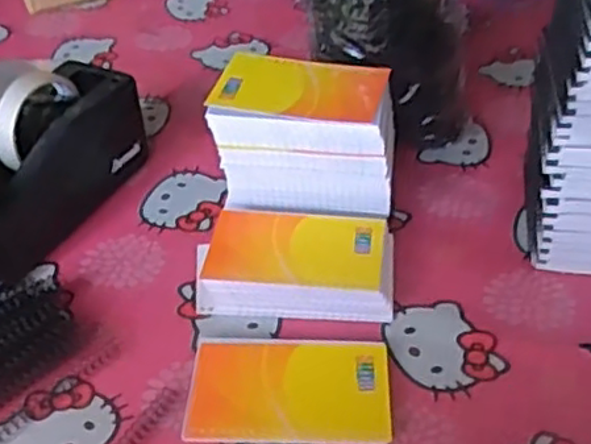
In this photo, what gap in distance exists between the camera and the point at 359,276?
1.924 ft

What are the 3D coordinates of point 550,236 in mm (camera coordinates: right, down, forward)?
(195, 11, 615)

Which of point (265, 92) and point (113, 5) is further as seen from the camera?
point (113, 5)

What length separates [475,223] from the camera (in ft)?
2.23

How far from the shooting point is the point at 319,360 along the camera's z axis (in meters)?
0.55

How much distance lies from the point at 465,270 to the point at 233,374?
207mm

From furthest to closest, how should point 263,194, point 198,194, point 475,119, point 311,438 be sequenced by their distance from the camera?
point 475,119, point 198,194, point 263,194, point 311,438

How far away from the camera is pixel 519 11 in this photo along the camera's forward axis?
3.076 ft

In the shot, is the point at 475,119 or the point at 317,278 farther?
the point at 475,119

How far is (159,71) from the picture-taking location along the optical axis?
0.90m

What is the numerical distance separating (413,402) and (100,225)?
0.31 meters

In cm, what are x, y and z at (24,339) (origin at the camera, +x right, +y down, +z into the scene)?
(-19.3, 8.3, 57.0)

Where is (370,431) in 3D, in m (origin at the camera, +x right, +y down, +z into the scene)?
(0.048, 0.134, 0.515)

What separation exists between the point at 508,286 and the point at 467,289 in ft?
0.10

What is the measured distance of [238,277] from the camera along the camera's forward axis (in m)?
0.59

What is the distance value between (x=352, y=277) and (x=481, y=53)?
16.34 inches

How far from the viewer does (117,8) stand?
3.410ft

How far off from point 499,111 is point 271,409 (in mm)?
431

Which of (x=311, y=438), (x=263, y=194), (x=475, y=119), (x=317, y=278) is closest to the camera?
(x=311, y=438)

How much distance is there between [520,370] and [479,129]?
29.1cm

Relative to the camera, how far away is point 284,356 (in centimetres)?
55.5

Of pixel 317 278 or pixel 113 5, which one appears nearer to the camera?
pixel 317 278

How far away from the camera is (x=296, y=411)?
1.722ft
